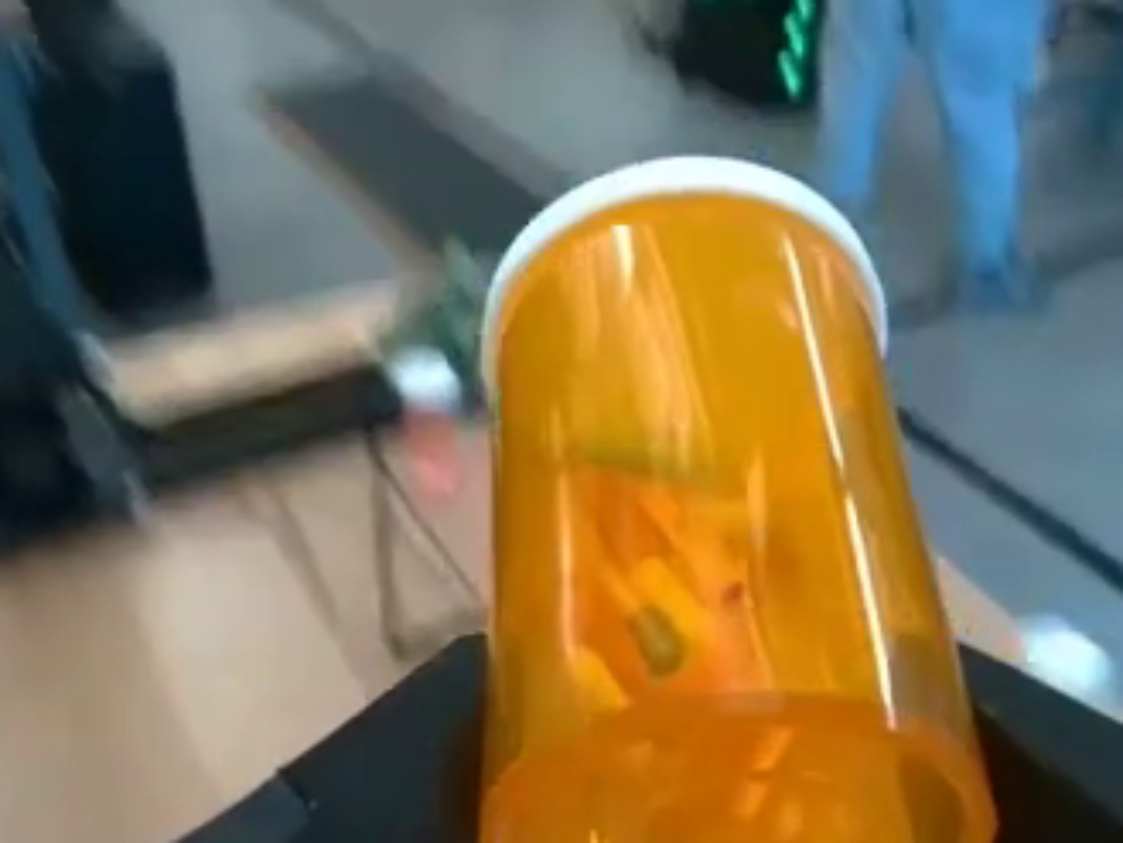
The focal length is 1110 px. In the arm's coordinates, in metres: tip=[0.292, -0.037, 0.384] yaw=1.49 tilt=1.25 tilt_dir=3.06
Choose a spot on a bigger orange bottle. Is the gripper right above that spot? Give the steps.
Bigger orange bottle: at (718, 547)
Where the gripper would land: (690, 690)
Error right in the picture ~ 0.000 m
Error up in the picture ~ -0.006 m, ignoring height (the point only appears above the landing spot because of the viewpoint)
Picture right, in the arm's axes = (cos(yaw), sin(yaw)) = (cos(1.49), sin(1.49)) = (0.081, 0.997)
Picture up, in the arm's axes = (-sin(yaw), cos(yaw)) = (-0.997, 0.081)
Move = error right * picture right + error up * picture up = 0.000 * (0.081, 0.997) + (-0.006) * (-0.997, 0.081) = (0.006, 0.000) m
New position = tip + move = (0.292, -0.037) + (0.006, 0.000) = (0.298, -0.037) m
Distance to move = sqrt(0.006**2 + 0.000**2) = 0.006 m
Lined up (within 0.02 m)? 0.006 < 0.02, so yes
